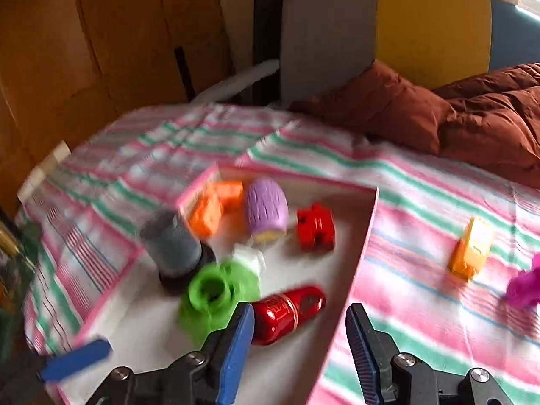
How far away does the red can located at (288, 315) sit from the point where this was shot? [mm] roughly 152 millimeters
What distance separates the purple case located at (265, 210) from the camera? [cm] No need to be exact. roughly 23 centimeters
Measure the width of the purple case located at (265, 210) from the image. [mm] roughly 39 millimeters
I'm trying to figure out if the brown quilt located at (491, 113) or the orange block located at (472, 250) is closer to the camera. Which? the orange block
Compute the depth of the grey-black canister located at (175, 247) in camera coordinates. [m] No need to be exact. roughly 0.18 meters
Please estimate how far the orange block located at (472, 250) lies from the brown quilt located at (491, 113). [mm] roughly 258 millimeters
